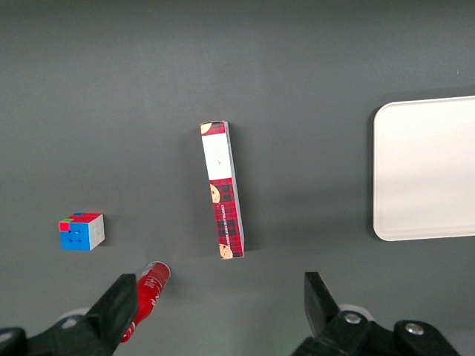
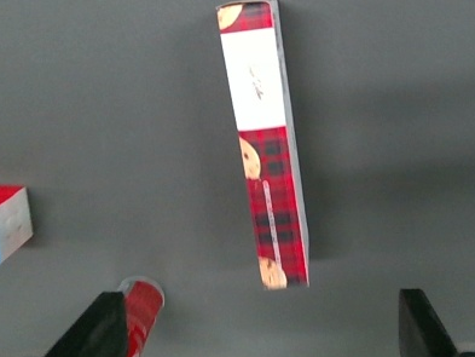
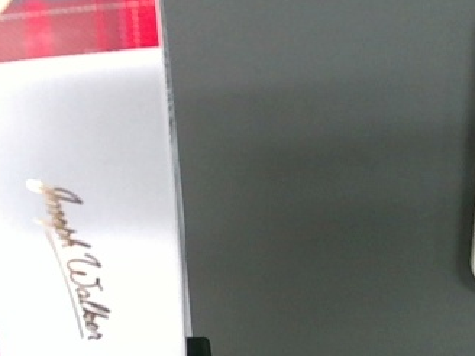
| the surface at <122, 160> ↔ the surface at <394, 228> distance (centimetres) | 44.5 |
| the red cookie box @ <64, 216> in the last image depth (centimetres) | 8.8 |
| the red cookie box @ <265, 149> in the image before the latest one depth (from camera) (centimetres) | 35.8 |
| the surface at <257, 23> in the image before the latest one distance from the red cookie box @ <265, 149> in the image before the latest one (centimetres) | 9.4 |
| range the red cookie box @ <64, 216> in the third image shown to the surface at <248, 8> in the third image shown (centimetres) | 38.0 |
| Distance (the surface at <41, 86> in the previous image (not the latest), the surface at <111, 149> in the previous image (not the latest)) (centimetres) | 8.4 |
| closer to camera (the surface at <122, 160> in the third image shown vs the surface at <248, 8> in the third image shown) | surface at <122, 160> in the third image shown |
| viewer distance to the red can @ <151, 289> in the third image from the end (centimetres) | 49.3 |
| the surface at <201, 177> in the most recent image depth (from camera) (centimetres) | 47.1 |
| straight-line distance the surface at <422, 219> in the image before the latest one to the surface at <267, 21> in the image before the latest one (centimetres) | 25.4 |
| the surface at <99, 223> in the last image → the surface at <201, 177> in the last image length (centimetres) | 38.1 |
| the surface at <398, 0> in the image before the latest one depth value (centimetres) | 37.7 |
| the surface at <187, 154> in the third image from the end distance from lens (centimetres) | 54.0 |
